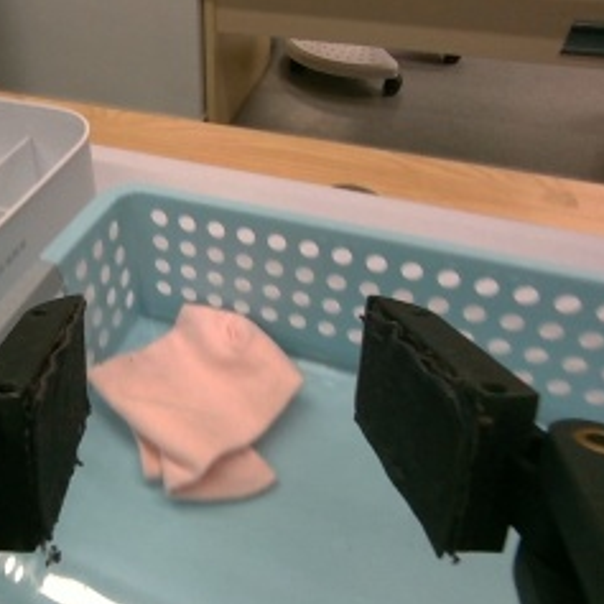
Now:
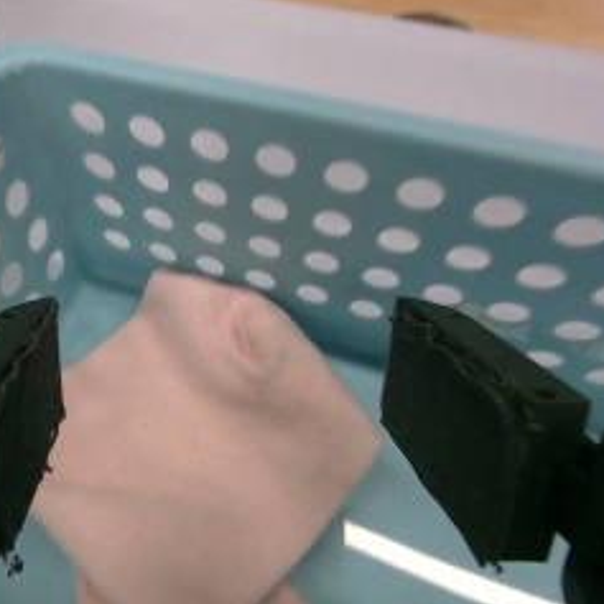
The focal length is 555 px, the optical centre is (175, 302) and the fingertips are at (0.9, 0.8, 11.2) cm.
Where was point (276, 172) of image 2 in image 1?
[247, 242]
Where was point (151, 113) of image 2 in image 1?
[189, 214]
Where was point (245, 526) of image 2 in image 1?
[231, 418]
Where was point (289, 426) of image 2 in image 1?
[254, 373]
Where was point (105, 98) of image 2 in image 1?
[169, 208]
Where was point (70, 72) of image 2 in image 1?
[154, 196]
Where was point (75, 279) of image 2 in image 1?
[136, 313]
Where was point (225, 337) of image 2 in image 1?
[222, 333]
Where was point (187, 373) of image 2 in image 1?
[200, 354]
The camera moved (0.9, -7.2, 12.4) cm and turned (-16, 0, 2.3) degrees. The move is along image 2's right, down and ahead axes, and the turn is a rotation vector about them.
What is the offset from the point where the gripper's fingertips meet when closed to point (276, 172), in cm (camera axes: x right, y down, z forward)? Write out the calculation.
Same point in image 1: (247, 242)
Lens distortion: small
With the camera's turn undone = (247, 242) rotated by (16, 0, -2.3) degrees = (246, 73)
Shift in y = 73 - 172 = -99 px
Pixels from centre = 73 - 302 = -229 px
Depth = (focal length · move down - pixels from centre · move ahead) / shift = (555 · (-7.2) - (-229) · 12.4) / (-99) = (-3996 - (-2839.6)) / (-99) = -1156.4 / (-99) = 11.7 cm
Right of the camera = (x - centre x) · depth / focal length = (276 - 175) · 11.7 / 555 = 2.1 cm
Down from the camera = (y - centre y) · depth / focal length = (172 - 302) · 11.7 / 555 = -2.7 cm
From the fingertips = (right, down, depth) - fingertips = (2.1, -2.7, 11.7) - (0.9, 0.8, 11.2) = (1.2, -3.5, 0.5) cm
Would closing now pinch that exact spot? no
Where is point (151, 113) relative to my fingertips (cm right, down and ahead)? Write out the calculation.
Same point in image 1: (189, 214)
Lens distortion: small
With the camera's turn undone = (189, 214) rotated by (16, 0, -2.3) degrees = (183, 43)
Shift in y = 43 - 113 = -70 px
Pixels from centre = 43 - 302 = -259 px
Depth = (focal length · move down - pixels from centre · move ahead) / shift = (555 · (-7.2) - (-259) · 12.4) / (-70) = (-3996 - (-3211.6)) / (-70) = -784.4 / (-70) = 11.2 cm
Right of the camera = (x - centre x) · depth / focal length = (151 - 175) · 11.2 / 555 = -0.5 cm
Down from the camera = (y - centre y) · depth / focal length = (113 - 302) · 11.2 / 555 = -3.8 cm
From the fingertips = (right, down, depth) - fingertips = (-0.5, -3.8, 11.2) - (0.9, 0.8, 11.2) = (-1.4, -4.6, 0.0) cm
Would closing now pinch that exact spot? no
